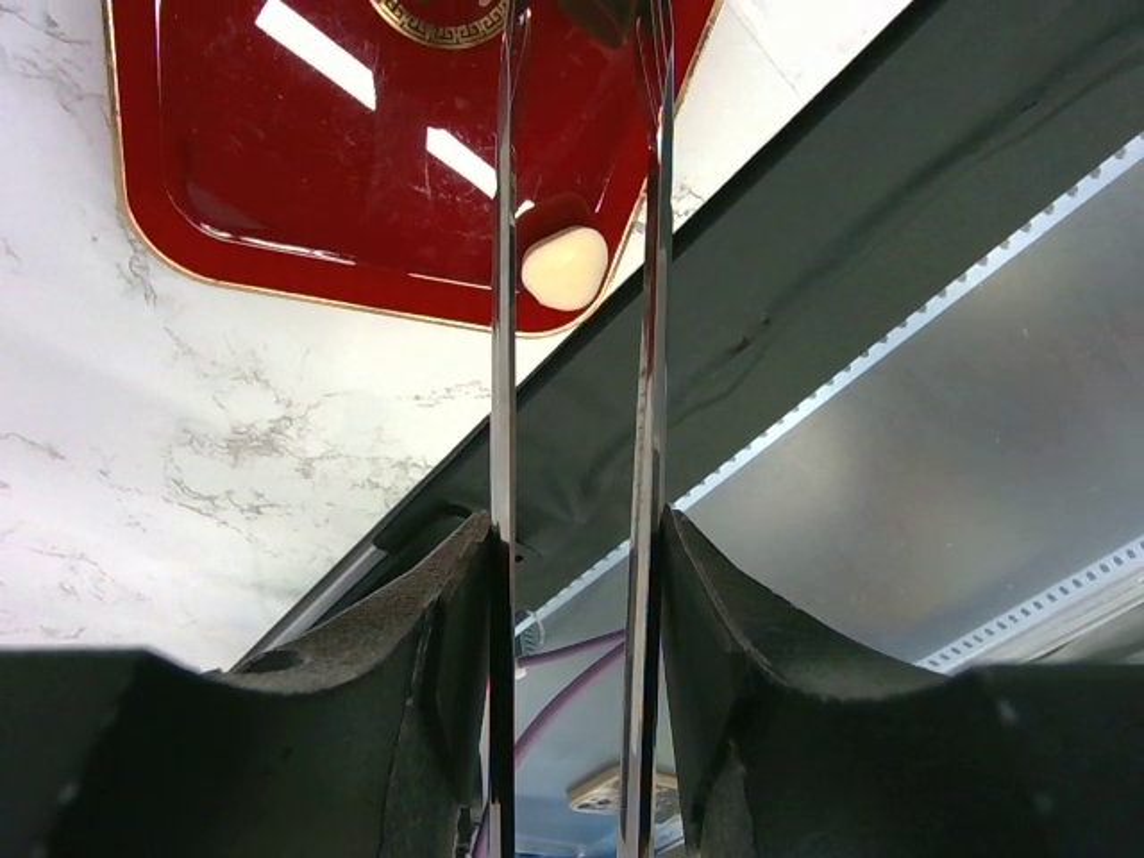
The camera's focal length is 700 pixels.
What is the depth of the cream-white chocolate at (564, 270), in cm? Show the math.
Actual span ~ 3.1 cm
Edges: (564, 229), (564, 310)
Span in the image = 310 - 229 = 81 px
Distance from the camera = focal length * actual span / span in the image = 700 * 3.1 / 81 = 26.8 cm
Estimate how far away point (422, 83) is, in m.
0.23
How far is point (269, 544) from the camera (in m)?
0.36
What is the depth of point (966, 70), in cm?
26.0
